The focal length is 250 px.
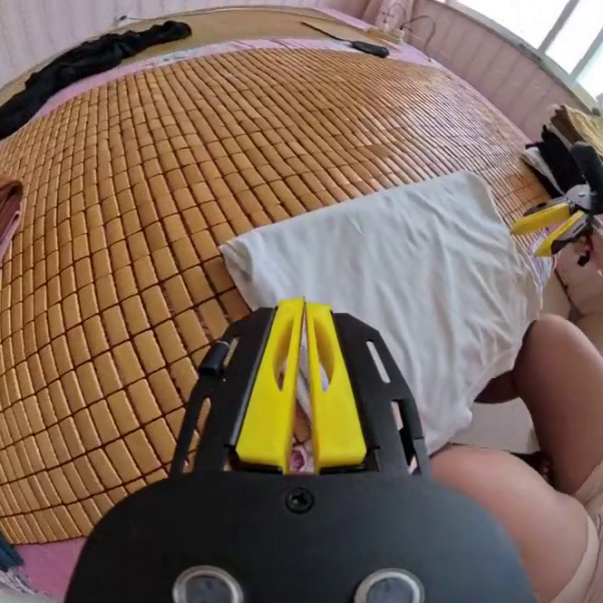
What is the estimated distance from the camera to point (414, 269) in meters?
0.330

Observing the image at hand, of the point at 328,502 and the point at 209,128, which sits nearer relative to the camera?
the point at 328,502

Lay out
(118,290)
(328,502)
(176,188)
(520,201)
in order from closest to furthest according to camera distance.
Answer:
(328,502) < (118,290) < (176,188) < (520,201)

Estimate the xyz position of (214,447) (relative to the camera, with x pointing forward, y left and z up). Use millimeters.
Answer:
(60, 24, -39)

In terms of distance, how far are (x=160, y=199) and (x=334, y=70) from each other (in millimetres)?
676

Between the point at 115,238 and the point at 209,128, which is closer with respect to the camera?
the point at 115,238

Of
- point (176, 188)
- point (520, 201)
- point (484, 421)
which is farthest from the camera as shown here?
point (484, 421)

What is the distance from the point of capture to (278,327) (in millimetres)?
105

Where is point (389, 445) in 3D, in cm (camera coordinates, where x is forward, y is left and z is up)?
(6.1, -2.4, -4.0)

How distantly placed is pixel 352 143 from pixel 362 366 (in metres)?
0.489

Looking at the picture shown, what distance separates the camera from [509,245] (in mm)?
397

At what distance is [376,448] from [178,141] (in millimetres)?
485

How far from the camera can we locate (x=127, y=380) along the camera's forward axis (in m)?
0.227

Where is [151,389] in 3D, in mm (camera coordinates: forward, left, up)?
(232, 157, -92)

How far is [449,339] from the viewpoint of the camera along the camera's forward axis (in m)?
0.307

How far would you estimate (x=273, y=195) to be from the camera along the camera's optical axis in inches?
13.59

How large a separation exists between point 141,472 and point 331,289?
290 mm

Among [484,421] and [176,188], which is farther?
[484,421]

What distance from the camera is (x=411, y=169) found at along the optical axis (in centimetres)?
43.8

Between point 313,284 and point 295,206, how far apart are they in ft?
0.425

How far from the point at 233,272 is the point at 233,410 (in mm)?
227

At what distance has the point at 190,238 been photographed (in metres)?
0.295

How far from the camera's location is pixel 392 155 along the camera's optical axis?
0.446m
